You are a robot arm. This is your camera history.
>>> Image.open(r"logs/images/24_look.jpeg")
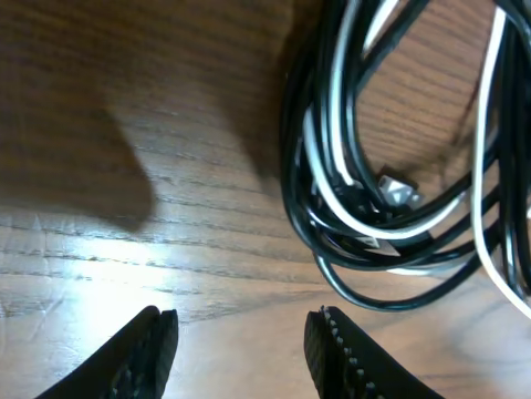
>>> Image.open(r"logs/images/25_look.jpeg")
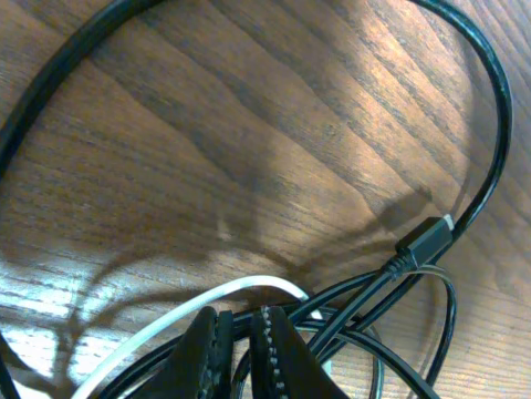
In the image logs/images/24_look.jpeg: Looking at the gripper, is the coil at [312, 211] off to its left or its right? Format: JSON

{"answer": "right"}

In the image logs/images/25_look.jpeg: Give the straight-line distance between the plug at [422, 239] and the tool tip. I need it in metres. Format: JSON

{"answer_m": 0.076}

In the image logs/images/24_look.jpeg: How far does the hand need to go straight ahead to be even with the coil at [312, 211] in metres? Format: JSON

{"answer_m": 0.033}

